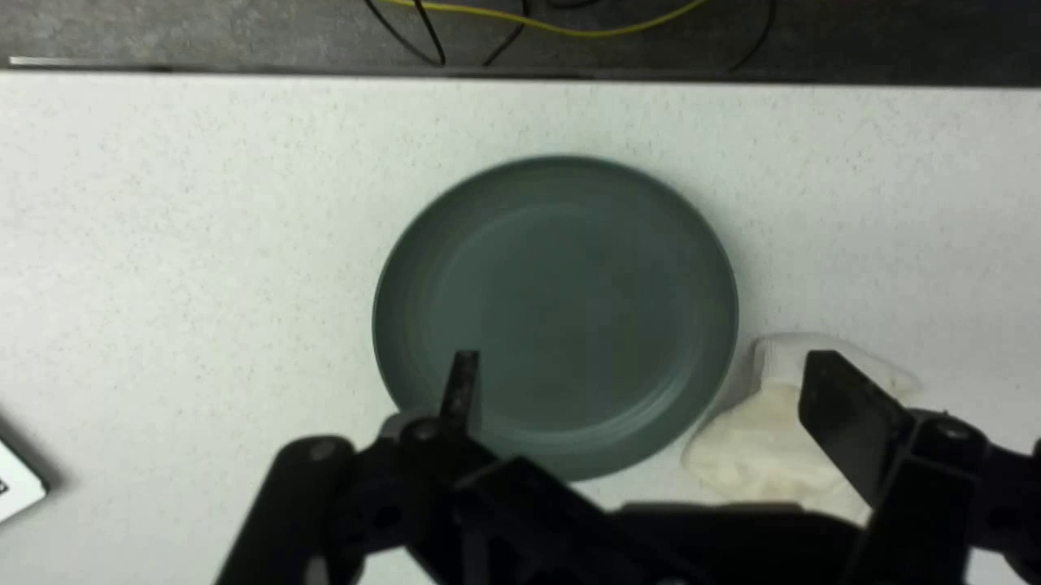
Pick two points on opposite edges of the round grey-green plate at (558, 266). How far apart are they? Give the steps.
Actual size ~ 24.9 cm
Opposite edges: (402, 236), (719, 383)
Apparent size = sqrt((719 - 402)**2 + (383 - 236)**2) = 349 px
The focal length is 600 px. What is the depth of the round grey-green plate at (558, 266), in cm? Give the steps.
Depth = focal length * actual size / apparent size = 600 * 24.9 / 349 = 42.8 cm
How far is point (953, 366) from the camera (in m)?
0.463
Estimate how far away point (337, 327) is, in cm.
44.7
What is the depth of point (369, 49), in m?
1.179
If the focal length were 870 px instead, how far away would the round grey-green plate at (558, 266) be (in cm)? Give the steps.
Depth = focal length * actual size / apparent size = 870 * 24.9 / 349 = 62.1 cm
